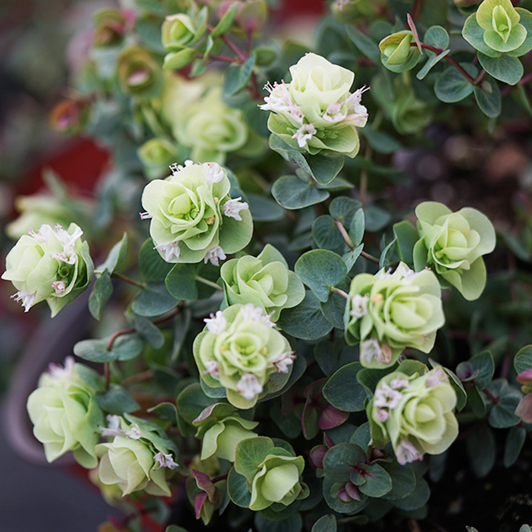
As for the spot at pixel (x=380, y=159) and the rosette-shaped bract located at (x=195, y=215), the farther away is the spot at pixel (x=380, y=159).
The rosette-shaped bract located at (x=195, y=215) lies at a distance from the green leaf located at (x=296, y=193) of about 3.7 centimetres.
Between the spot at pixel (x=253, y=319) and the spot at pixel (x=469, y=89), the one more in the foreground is the spot at pixel (x=253, y=319).
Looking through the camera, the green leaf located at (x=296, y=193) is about 24.1 centimetres away.
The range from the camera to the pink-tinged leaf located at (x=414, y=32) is 22.8 centimetres.
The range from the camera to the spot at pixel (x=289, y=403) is 24.0 centimetres.
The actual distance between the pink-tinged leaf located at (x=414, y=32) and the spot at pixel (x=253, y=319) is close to 9.6 centimetres.
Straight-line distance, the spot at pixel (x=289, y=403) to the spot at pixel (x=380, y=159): 11.2 centimetres.
